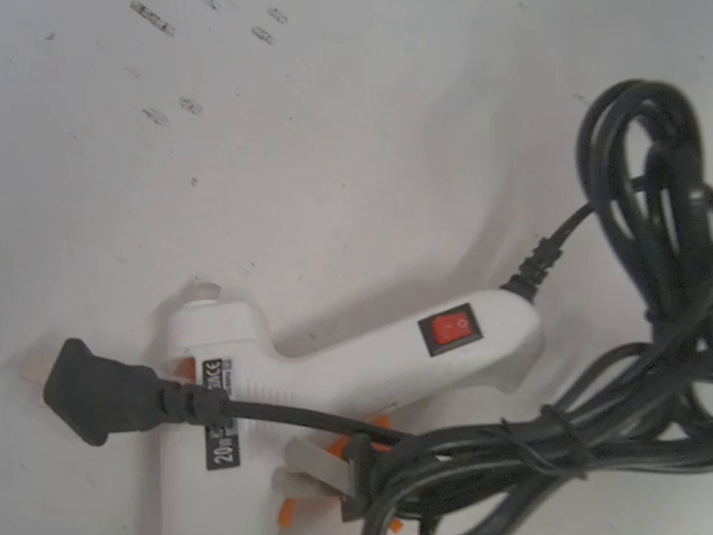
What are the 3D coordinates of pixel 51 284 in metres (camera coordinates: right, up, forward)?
(-0.105, -0.006, 0.188)

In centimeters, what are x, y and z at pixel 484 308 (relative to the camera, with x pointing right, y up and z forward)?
(3.8, -1.3, 17.4)

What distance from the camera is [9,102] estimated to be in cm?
21.8

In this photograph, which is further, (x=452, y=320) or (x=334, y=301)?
(x=334, y=301)

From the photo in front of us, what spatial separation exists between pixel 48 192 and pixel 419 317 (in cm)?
14.0

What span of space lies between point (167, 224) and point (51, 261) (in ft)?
0.137

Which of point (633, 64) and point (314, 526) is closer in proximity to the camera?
point (314, 526)

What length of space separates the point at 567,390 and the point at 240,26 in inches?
7.10

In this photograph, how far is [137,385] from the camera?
0.504ft

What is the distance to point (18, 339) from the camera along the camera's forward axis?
0.178 metres

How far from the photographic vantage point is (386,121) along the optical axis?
0.230 m

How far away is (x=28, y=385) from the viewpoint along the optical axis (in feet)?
0.564

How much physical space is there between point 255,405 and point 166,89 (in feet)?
0.437

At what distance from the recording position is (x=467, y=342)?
0.556 feet

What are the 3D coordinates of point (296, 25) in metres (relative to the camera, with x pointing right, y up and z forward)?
(-0.025, 0.089, 0.246)

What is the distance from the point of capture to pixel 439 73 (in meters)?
0.242

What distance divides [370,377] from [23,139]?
0.156 m

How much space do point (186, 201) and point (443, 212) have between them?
0.305ft

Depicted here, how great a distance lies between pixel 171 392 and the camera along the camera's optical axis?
0.150 metres

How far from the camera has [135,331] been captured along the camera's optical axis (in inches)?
7.22

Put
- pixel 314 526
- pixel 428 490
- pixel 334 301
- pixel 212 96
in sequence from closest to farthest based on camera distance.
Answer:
pixel 428 490 < pixel 314 526 < pixel 334 301 < pixel 212 96

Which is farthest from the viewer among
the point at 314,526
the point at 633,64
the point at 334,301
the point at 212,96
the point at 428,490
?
the point at 633,64
